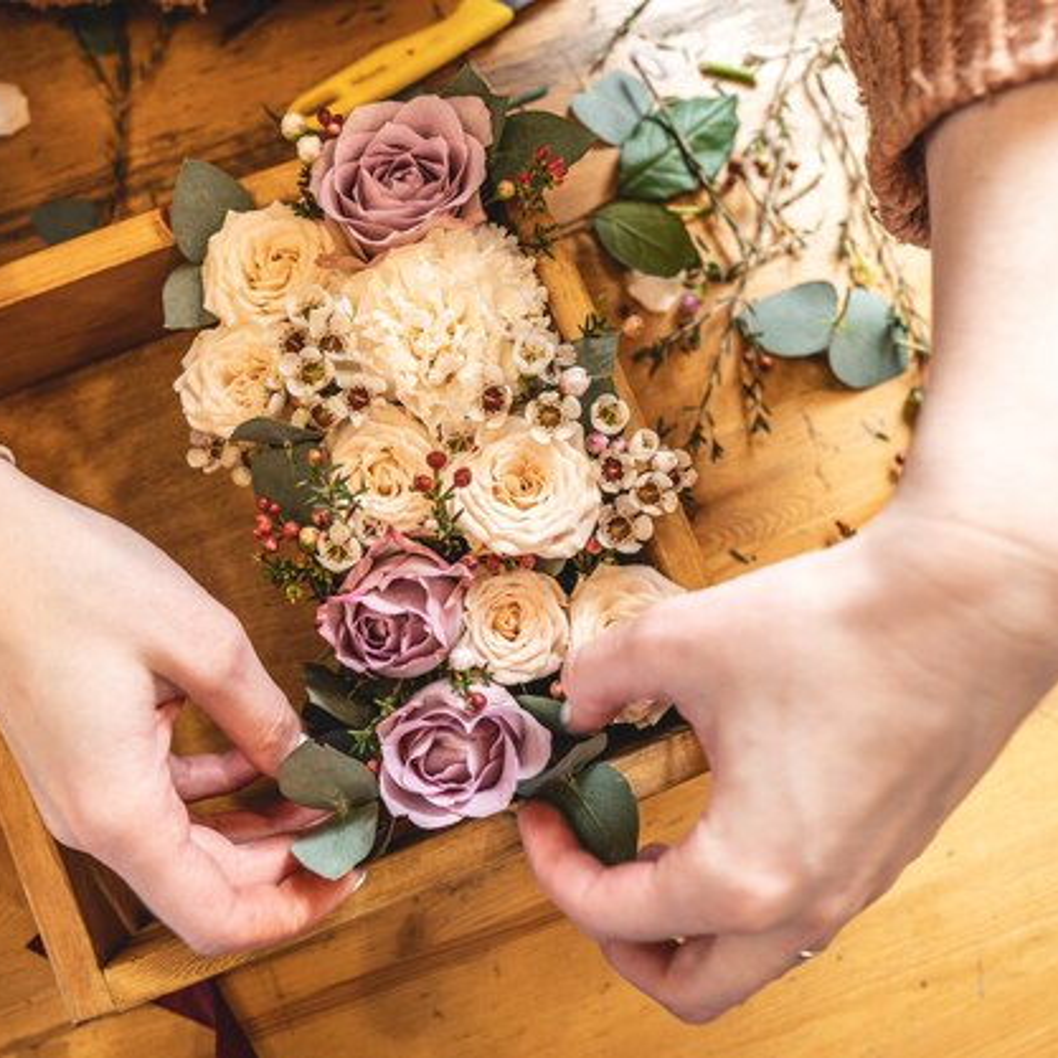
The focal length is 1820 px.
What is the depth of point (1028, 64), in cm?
58.4
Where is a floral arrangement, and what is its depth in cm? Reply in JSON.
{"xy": [424, 457], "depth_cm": 72.7}
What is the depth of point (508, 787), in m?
0.691
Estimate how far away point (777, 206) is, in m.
0.873
